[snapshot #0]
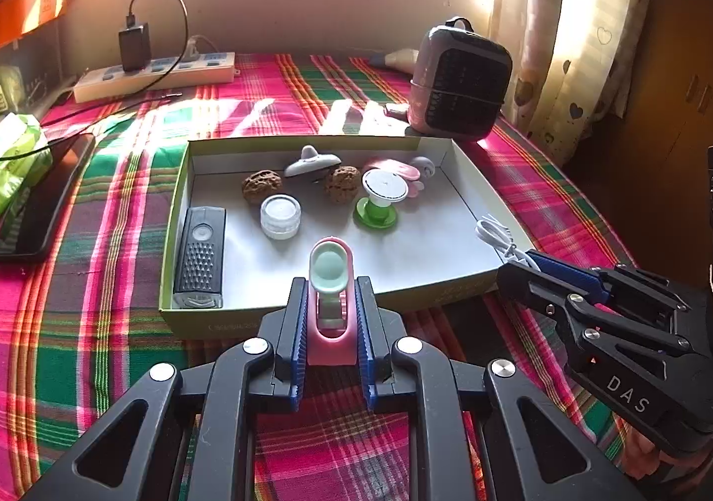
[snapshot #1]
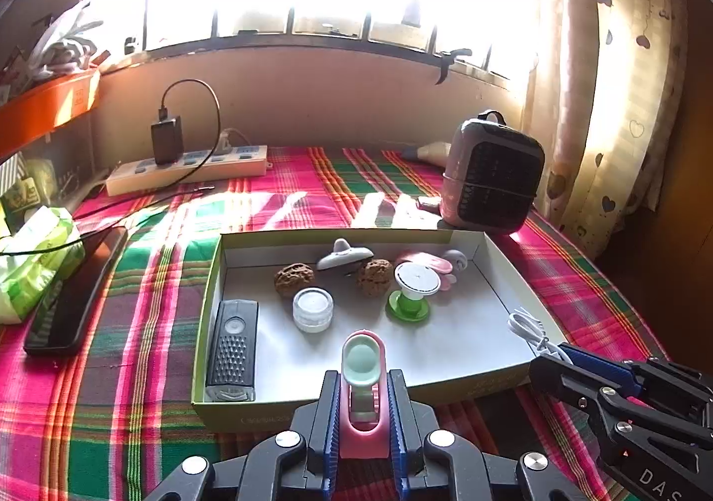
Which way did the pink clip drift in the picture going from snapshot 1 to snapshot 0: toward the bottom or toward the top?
toward the top

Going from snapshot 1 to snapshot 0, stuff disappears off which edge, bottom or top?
top

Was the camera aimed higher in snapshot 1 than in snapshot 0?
yes

